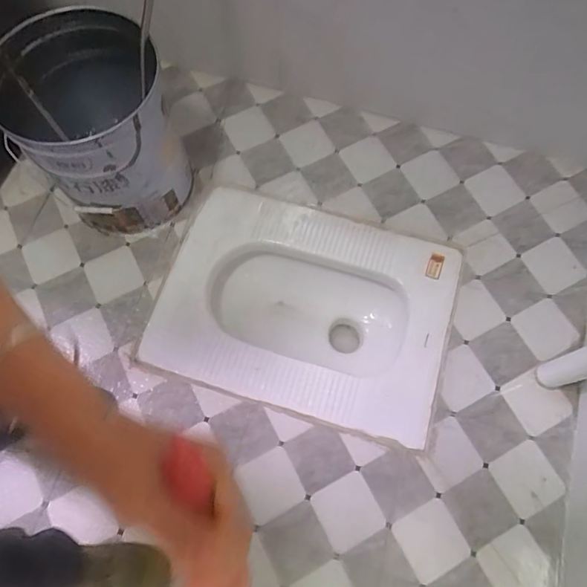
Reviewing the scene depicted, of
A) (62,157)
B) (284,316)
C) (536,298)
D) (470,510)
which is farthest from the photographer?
(284,316)

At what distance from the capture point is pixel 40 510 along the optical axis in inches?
32.47

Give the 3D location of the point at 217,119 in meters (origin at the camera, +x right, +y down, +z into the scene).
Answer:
(-0.166, -0.380, 1.013)

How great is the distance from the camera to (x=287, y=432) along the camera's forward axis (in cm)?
86.9

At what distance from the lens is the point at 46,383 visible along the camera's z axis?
27.1 cm

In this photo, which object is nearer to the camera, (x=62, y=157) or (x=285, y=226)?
(x=62, y=157)

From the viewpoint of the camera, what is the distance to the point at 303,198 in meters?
0.974

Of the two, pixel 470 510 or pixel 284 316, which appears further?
pixel 284 316

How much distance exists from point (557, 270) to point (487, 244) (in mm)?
143

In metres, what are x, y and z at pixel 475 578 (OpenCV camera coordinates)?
(0.311, 0.486, 0.791)

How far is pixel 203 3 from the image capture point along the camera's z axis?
0.711 meters

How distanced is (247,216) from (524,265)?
1.901 ft

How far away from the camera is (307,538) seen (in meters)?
0.812

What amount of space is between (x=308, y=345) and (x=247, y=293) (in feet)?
0.602

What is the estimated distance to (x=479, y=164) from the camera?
0.982 metres

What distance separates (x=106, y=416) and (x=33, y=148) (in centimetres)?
62.9

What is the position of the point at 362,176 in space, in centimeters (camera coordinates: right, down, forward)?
(15.1, -25.8, 102.2)

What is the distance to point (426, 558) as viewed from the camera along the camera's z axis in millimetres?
793

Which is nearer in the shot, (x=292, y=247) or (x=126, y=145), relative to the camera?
(x=126, y=145)

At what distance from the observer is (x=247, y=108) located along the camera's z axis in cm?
96.6

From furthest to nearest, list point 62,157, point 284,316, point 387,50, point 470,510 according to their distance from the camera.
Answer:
1. point 284,316
2. point 470,510
3. point 62,157
4. point 387,50

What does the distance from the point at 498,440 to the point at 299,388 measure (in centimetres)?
38.1

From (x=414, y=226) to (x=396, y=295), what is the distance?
14.9 centimetres
